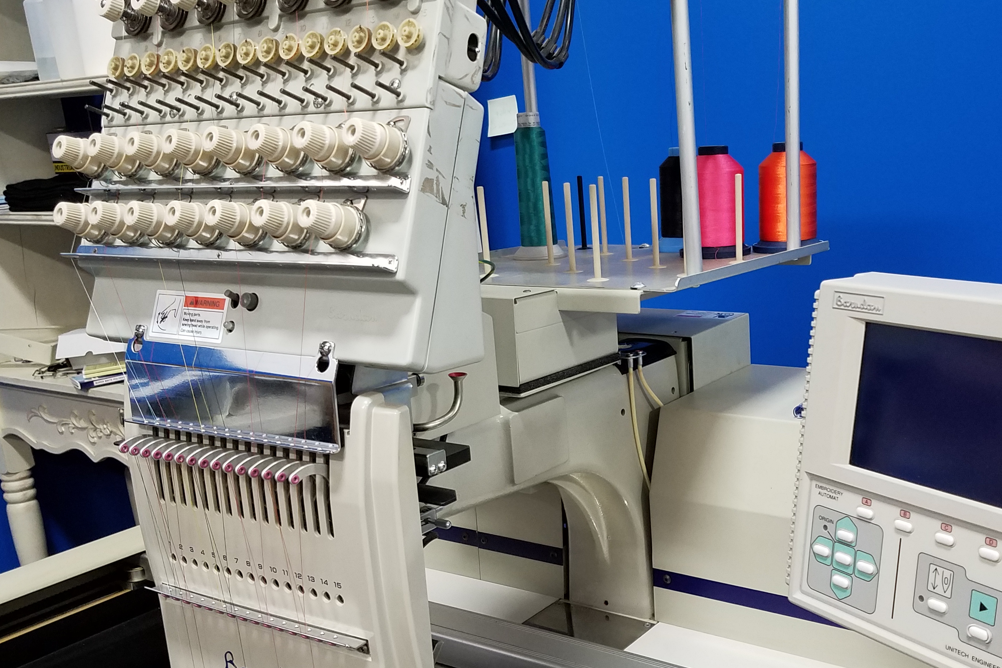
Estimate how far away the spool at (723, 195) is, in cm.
116.5
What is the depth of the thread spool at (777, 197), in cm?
119.6
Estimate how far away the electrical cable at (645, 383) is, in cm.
100.0
